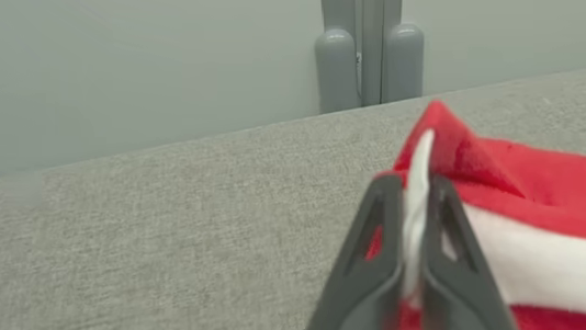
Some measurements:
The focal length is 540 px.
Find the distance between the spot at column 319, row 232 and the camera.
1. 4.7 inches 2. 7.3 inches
2
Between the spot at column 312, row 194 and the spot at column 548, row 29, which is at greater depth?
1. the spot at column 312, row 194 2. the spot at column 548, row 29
2
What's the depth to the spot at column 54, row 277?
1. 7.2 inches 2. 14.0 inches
1
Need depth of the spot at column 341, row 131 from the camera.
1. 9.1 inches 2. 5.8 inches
1
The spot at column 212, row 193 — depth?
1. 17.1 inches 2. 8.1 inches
2
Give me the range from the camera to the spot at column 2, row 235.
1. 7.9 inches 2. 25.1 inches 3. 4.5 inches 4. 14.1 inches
1
